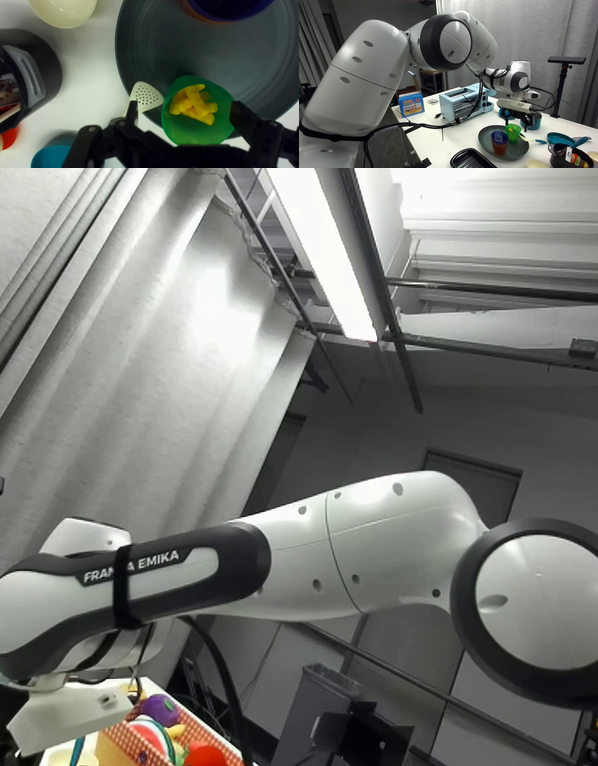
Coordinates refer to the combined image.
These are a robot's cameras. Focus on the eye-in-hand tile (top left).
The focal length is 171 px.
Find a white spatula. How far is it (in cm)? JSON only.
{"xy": [145, 97], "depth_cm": 20.8}
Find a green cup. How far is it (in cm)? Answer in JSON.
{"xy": [199, 135], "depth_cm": 20.9}
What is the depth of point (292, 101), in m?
0.24
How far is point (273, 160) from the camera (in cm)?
7.6
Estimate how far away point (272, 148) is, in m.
0.09
